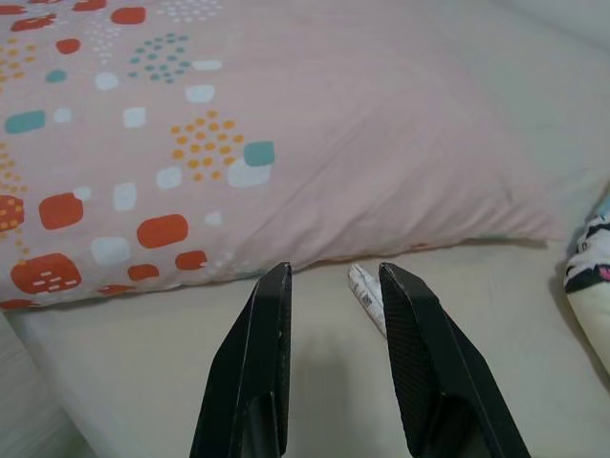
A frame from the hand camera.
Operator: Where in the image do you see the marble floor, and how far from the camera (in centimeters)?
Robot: No marble floor in view.
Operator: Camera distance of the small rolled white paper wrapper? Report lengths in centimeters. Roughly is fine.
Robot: 34 cm.
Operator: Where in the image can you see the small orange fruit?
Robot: No small orange fruit in this image.
